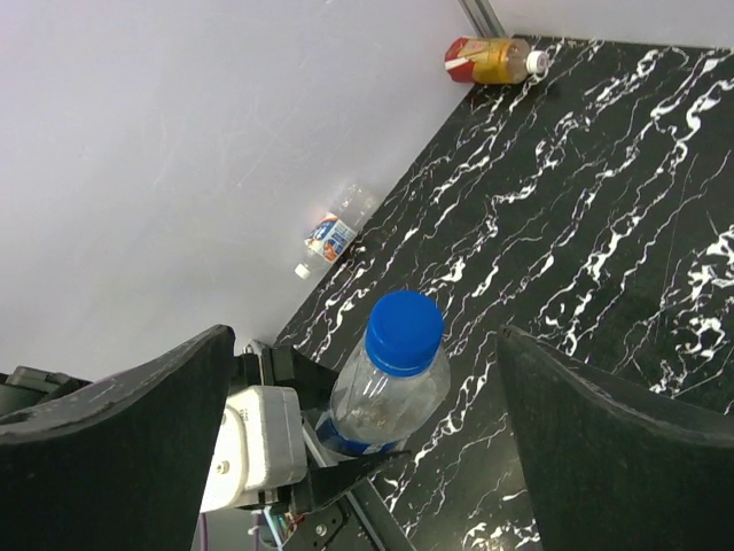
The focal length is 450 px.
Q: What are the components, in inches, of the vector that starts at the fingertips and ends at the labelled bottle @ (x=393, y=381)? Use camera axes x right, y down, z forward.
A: (0.5, 1.0, 1.8)
